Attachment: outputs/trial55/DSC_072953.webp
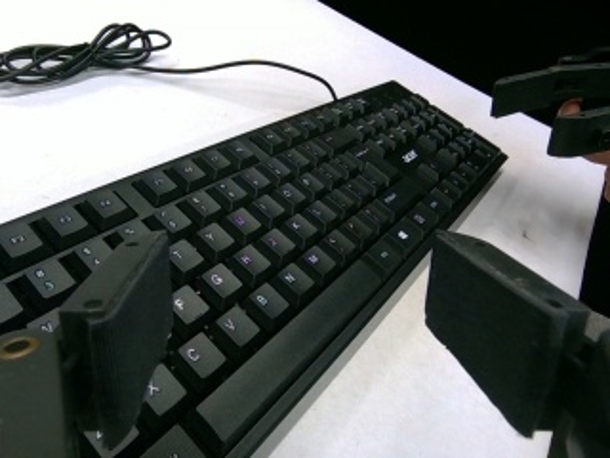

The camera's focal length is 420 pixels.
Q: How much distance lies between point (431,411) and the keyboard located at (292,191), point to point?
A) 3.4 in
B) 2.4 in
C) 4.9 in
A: C
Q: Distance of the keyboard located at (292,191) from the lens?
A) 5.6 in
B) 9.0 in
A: B
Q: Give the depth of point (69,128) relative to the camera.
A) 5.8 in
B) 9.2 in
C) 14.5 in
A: B
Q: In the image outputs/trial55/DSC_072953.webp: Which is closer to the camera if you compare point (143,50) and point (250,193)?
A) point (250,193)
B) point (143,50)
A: A
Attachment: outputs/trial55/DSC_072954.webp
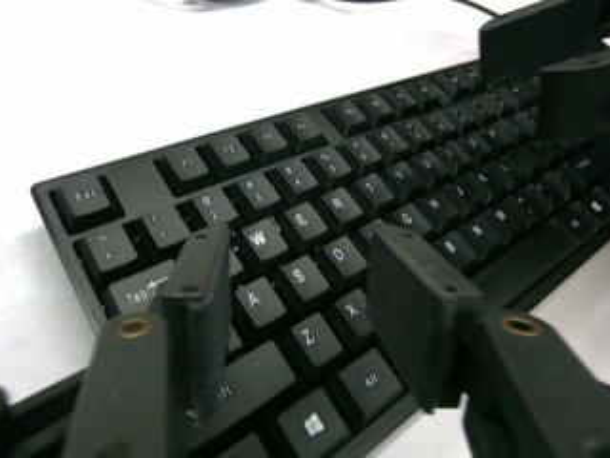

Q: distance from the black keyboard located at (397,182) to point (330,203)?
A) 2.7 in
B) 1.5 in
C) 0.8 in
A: B
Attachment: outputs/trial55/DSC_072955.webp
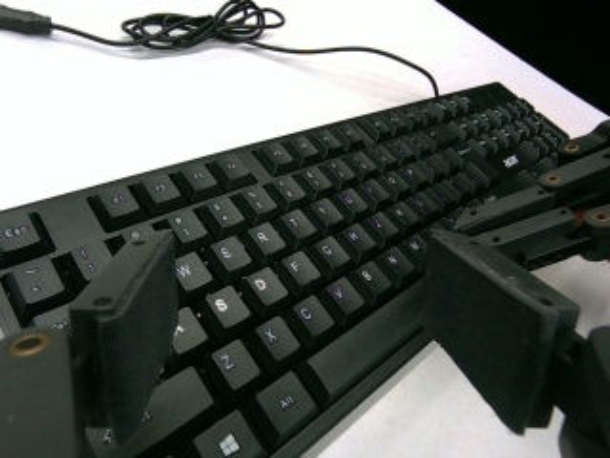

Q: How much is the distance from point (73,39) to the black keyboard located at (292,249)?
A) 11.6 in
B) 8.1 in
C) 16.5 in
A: B
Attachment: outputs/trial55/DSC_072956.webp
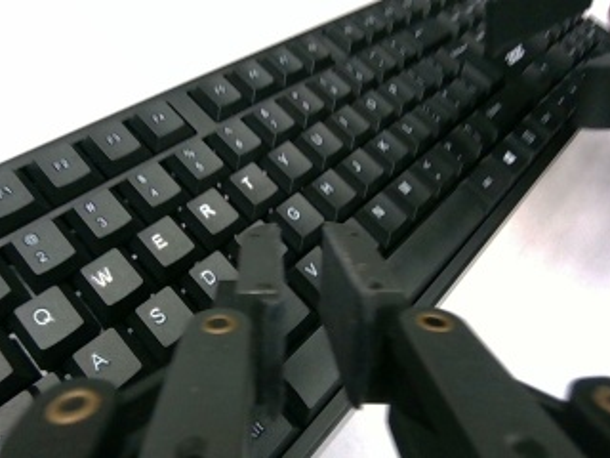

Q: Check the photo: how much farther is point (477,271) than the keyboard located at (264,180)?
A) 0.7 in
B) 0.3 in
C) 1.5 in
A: C
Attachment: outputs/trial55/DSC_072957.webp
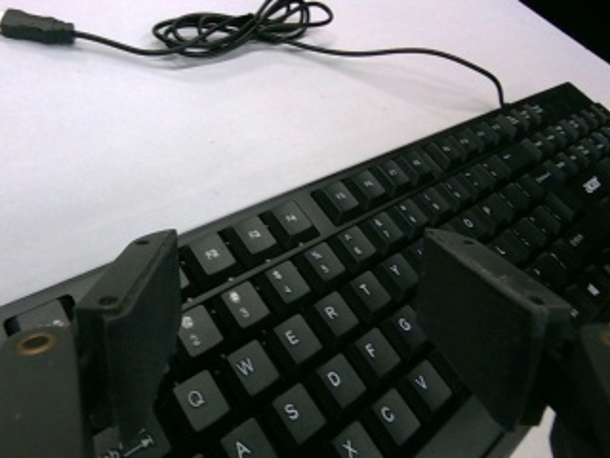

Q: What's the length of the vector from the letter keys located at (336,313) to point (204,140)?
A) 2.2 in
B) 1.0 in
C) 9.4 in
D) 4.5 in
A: D
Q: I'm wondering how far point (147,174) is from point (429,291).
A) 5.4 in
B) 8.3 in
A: A
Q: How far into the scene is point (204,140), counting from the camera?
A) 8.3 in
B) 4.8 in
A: A
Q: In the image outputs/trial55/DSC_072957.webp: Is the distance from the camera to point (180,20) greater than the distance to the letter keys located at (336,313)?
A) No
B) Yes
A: B
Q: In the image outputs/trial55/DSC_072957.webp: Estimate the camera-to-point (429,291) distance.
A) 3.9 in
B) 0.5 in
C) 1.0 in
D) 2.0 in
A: A
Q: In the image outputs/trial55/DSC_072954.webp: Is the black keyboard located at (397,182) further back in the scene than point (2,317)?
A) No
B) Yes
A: B
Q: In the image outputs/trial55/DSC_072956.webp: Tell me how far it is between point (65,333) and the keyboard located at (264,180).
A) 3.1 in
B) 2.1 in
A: A
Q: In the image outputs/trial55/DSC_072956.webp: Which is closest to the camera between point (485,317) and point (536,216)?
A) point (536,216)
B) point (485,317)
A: B
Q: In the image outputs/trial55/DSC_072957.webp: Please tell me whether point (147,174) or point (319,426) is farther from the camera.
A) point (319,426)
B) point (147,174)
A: B
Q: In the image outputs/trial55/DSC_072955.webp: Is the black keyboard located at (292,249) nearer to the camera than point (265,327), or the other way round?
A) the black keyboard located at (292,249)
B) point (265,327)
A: B
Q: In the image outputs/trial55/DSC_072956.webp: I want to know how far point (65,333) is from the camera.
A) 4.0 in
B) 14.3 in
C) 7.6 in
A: A
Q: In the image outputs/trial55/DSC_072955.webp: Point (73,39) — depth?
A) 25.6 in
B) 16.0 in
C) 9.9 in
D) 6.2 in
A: C
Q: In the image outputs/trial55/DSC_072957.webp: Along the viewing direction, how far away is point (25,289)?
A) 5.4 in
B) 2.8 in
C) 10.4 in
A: A
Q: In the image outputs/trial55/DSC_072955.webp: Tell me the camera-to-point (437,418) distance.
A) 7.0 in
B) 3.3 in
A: A
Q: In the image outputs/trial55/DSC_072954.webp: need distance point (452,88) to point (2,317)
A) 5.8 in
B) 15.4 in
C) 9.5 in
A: C
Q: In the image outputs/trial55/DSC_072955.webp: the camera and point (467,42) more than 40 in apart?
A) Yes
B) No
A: B
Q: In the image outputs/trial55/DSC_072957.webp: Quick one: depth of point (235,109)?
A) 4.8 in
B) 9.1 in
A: B
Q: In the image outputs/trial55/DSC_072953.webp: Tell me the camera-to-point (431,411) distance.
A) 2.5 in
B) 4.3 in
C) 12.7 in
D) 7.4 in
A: D
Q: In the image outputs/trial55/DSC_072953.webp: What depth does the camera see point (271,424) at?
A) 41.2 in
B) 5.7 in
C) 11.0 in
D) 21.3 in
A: B
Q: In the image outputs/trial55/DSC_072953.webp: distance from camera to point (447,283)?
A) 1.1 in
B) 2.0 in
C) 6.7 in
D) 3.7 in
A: D
